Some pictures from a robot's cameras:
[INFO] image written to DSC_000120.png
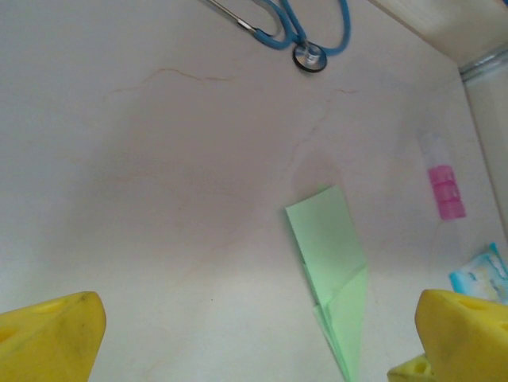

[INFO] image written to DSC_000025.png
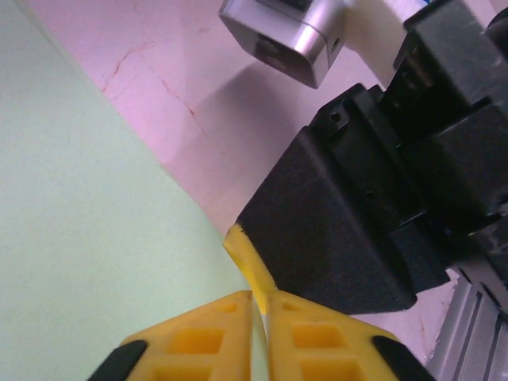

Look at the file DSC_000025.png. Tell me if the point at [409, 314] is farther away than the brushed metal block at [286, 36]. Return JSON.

{"answer": true}

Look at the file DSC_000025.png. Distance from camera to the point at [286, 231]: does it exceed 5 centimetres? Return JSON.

{"answer": true}

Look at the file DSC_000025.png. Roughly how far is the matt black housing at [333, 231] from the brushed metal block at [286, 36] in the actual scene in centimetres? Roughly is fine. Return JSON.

{"answer_cm": 7}

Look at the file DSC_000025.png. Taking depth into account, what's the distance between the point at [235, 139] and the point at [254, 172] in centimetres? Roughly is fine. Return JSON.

{"answer_cm": 2}

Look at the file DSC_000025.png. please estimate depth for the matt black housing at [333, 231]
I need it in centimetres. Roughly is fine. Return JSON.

{"answer_cm": 9}

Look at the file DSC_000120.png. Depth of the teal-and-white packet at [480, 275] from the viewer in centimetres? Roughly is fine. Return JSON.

{"answer_cm": 49}

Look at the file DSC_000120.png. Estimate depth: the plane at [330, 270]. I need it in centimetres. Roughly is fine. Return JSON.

{"answer_cm": 33}

